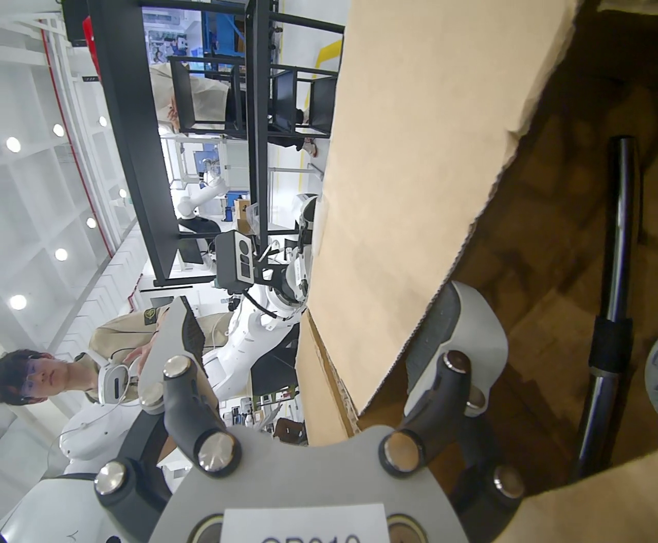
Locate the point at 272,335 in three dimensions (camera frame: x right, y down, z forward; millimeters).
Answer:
(-92, 117, 475)

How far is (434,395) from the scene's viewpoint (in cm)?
6.7

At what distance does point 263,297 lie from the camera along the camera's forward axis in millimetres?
408

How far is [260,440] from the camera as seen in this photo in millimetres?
66

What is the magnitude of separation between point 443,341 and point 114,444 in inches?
26.28

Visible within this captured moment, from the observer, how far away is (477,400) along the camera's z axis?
7.5cm

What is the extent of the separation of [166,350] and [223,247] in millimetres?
208

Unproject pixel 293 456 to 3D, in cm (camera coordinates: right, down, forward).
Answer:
(-0.7, 4.5, 6.2)

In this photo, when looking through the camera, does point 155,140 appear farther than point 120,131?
Yes

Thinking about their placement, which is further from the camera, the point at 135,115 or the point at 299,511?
the point at 135,115

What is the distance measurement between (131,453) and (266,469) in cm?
4.4

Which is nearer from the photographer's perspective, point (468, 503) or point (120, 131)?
point (468, 503)

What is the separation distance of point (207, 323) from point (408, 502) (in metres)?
1.045

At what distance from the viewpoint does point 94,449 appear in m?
0.446

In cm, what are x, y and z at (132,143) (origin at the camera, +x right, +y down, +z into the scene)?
(-48.6, -33.8, 61.7)

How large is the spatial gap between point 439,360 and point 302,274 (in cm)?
25.1

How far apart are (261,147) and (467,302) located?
72.5cm

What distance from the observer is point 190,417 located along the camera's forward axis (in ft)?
0.226

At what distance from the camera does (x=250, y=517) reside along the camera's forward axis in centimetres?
5.6

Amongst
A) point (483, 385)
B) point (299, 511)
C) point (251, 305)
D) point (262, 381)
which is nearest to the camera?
point (299, 511)

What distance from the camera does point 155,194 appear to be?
0.762 m

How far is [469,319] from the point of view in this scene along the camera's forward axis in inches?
3.19

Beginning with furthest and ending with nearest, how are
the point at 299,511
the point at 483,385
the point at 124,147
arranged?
the point at 124,147 > the point at 483,385 > the point at 299,511
